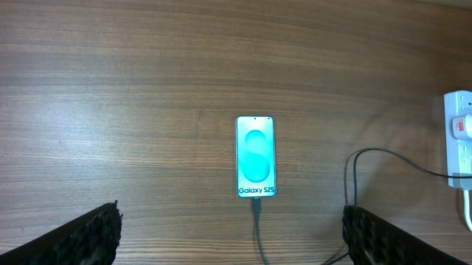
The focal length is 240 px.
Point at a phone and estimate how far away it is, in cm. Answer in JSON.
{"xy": [254, 126], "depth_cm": 43.7}
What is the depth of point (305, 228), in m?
0.439
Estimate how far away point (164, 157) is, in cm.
41.2
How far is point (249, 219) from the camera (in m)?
0.424
